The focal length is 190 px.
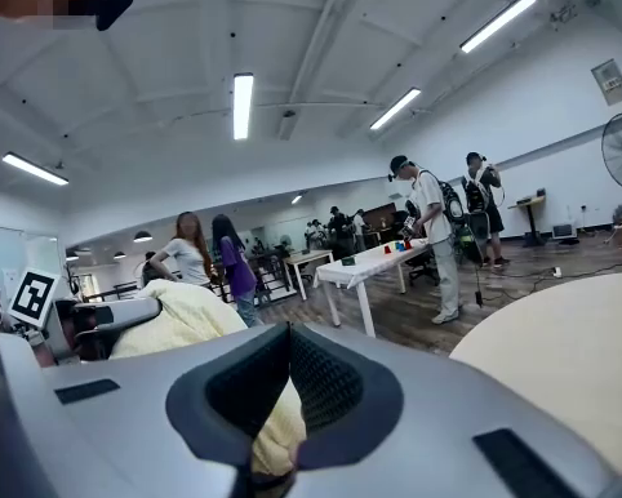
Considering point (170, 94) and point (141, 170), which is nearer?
point (170, 94)

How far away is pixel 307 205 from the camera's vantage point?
23.581 feet

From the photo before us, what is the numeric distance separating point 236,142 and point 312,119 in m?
2.00

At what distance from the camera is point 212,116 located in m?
3.15

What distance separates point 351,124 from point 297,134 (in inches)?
60.42

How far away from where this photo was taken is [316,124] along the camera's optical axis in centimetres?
445.0

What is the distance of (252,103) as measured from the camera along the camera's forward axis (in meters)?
3.16

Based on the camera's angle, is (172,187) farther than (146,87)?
Yes

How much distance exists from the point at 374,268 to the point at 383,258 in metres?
0.28

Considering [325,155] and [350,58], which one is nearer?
[350,58]

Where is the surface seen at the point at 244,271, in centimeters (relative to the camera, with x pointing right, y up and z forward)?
(-76.1, -27.1, 215.4)

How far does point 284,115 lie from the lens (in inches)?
105.63

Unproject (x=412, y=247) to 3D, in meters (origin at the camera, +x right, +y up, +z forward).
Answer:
(1.191, 0.007, 2.194)

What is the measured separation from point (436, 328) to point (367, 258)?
1114mm

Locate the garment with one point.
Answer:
[182, 321]

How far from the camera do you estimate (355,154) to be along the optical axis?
5449mm

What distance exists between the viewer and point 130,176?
3.18 meters

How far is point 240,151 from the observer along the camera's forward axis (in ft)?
13.73
